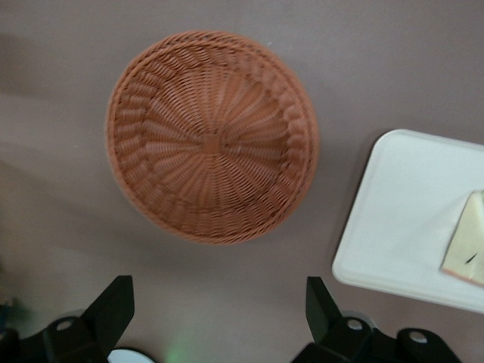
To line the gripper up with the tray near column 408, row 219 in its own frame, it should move 27 cm to the right and 5 cm down.
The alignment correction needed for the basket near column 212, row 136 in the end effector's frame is 3 cm to the left and 8 cm up.
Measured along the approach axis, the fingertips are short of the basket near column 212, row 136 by 29 cm.
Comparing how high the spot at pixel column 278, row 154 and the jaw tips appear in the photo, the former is higher.
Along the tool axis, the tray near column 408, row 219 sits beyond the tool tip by 29 cm.
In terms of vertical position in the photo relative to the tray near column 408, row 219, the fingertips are further down.
